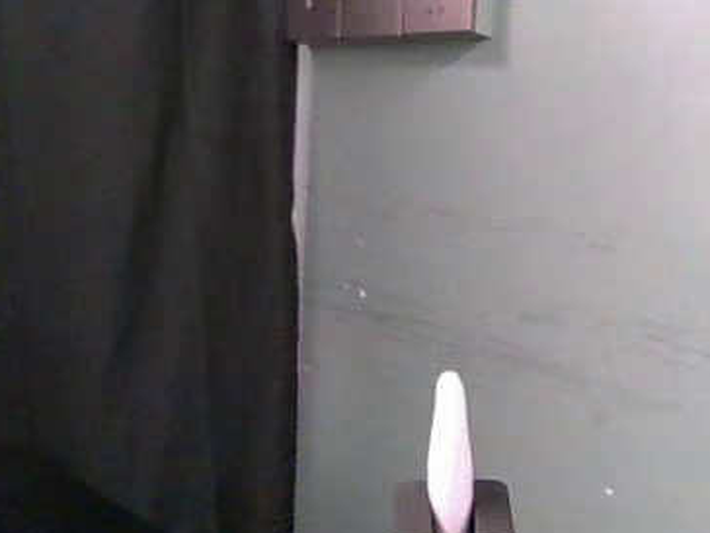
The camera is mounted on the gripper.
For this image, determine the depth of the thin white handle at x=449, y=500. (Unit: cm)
15.0 centimetres
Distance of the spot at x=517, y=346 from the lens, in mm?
805 millimetres
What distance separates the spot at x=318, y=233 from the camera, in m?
0.977 metres
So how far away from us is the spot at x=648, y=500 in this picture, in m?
0.731 metres
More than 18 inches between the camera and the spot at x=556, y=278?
Yep
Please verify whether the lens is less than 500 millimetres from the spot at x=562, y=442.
Nope
